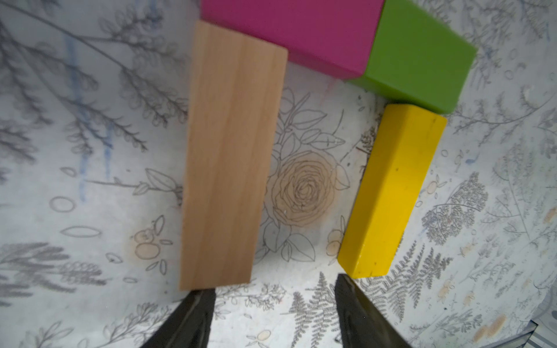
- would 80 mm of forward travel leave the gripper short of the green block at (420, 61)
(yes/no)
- No.
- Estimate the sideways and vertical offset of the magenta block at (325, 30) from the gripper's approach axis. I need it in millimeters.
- The gripper should go 17 mm right and 99 mm up.
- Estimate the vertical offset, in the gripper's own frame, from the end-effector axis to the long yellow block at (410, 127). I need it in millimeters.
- The gripper should go 65 mm up.
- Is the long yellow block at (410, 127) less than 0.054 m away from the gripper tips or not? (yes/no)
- No.
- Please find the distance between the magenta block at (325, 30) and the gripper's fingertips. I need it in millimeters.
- About 102 mm.
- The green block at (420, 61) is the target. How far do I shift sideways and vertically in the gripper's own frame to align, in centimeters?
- The alignment correction needed for the green block at (420, 61) in the gripper's frame is 6.2 cm right and 9.1 cm up.
